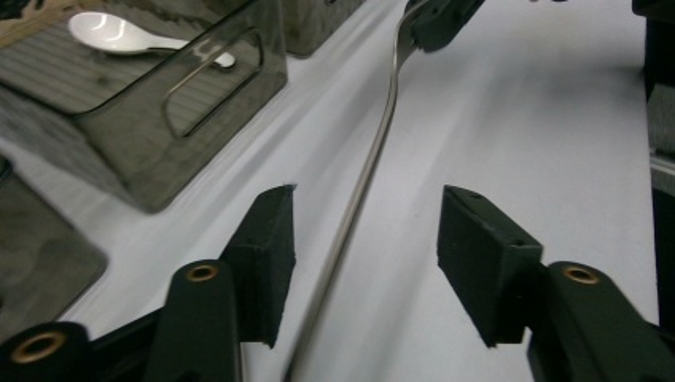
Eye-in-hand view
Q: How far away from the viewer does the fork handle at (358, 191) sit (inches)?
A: 8.5 in.
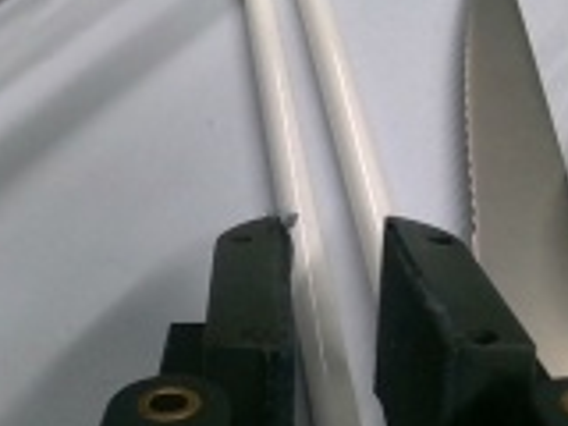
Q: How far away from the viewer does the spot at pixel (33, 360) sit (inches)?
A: 4.5 in.
